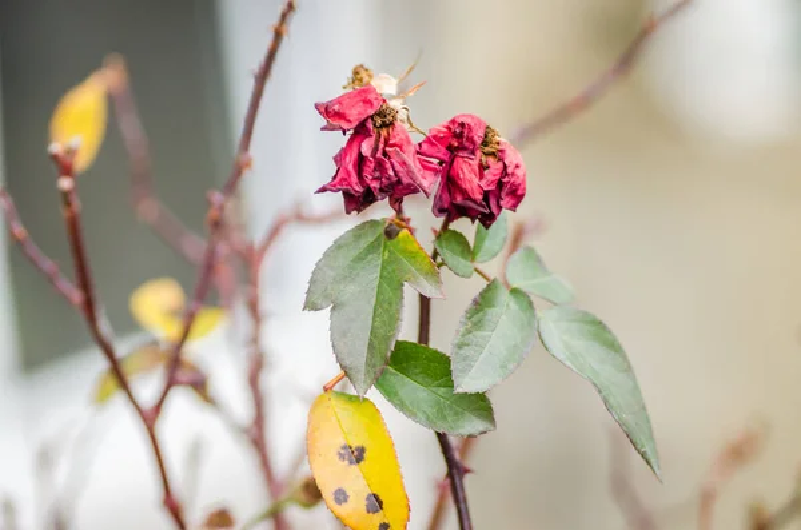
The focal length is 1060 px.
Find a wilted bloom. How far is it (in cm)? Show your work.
Pixel: (371, 148)
Opposite edges: (354, 70), (397, 210)
Size in the image = sqrt((397 - 354)^2 + (210 - 70)^2) = 146 px
Real size: about 3.9 cm
Distance = focal length * real size / size in the image = 1060 * 3.9 / 146 = 28.3 cm
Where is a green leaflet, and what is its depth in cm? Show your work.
Pixel: (369, 294)
Opposite edges: (349, 378), (386, 222)
Size in the image = sqrt((386 - 349)^2 + (378 - 222)^2) = 160 px
Real size: about 4.4 cm
Distance = focal length * real size / size in the image = 1060 * 4.4 / 160 = 29.1 cm
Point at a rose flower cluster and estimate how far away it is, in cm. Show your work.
Pixel: (422, 164)
Opposite edges: (315, 106), (523, 194)
Size in the image = sqrt((523 - 315)^2 + (194 - 106)^2) = 226 px
Real size: about 6.2 cm
Distance = focal length * real size / size in the image = 1060 * 6.2 / 226 = 29.1 cm
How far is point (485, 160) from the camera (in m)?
0.295
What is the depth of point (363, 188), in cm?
28.6
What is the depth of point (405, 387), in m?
0.296
